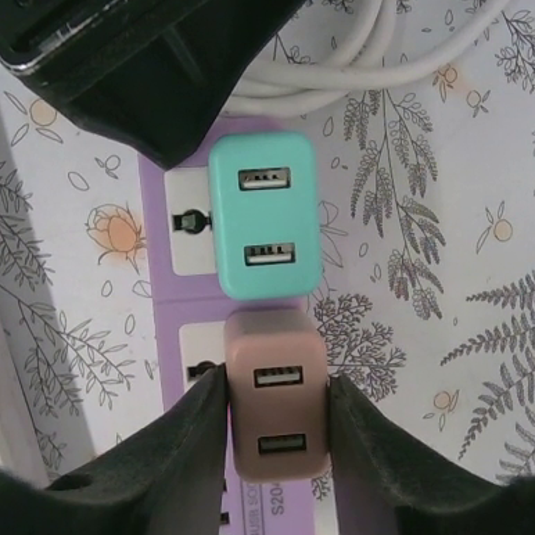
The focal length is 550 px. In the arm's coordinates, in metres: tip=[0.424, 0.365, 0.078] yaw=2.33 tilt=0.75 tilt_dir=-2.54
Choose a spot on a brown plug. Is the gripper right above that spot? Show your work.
Brown plug: at (276, 417)
Spot straight below the gripper: (279, 385)
Gap right in the image: about -0.002 m
Gap up in the image: about -0.005 m
Image right, in the arm's axes = (cos(yaw), sin(yaw)) = (cos(2.33), sin(2.33)) = (-0.688, 0.725)
Image up, in the arm's axes = (-sin(yaw), cos(yaw)) = (-0.725, -0.688)
Move = gap right * image right + gap up * image up = -0.002 * (-0.688, 0.725) + (-0.005) * (-0.725, -0.688) = (0.005, 0.002) m
Target = tip + move = (0.424, 0.365) + (0.005, 0.002) = (0.429, 0.367) m
Distance to move = sqrt(0.005^2 + 0.002^2) = 0.005 m
Lined up (within 0.02 m)? 0.005 < 0.02, so yes
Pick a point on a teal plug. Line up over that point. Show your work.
Teal plug: at (265, 214)
Spot straight below the gripper: (279, 385)
Gap right in the image: about -0.005 m
Gap up in the image: about 0.045 m
Image right, in the arm's axes = (cos(yaw), sin(yaw)) = (cos(2.33), sin(2.33)) = (-0.688, 0.725)
Image up, in the arm's axes = (-sin(yaw), cos(yaw)) = (-0.725, -0.688)
Move = gap right * image right + gap up * image up = -0.005 * (-0.688, 0.725) + 0.045 * (-0.725, -0.688) = (-0.029, -0.035) m
Target = tip + move = (0.424, 0.365) + (-0.029, -0.035) = (0.395, 0.330) m
Distance to move = sqrt((-0.029)^2 + (-0.035)^2) = 0.045 m
Lined up before the move (within 0.02 m)? 0.045 >= 0.02, so no
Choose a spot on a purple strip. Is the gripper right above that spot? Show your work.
Purple strip: at (186, 219)
Spot straight below the gripper: (279, 385)
Gap right in the image: about -0.025 m
Gap up in the image: about 0.046 m
Image right, in the arm's axes = (cos(yaw), sin(yaw)) = (cos(2.33), sin(2.33)) = (-0.688, 0.725)
Image up, in the arm's axes = (-sin(yaw), cos(yaw)) = (-0.725, -0.688)
Move = gap right * image right + gap up * image up = -0.025 * (-0.688, 0.725) + 0.046 * (-0.725, -0.688) = (-0.016, -0.050) m
Target = tip + move = (0.424, 0.365) + (-0.016, -0.050) = (0.408, 0.315) m
Distance to move = sqrt((-0.016)^2 + (-0.050)^2) = 0.052 m
Lined up (within 0.02 m)? 0.052 >= 0.02, so no
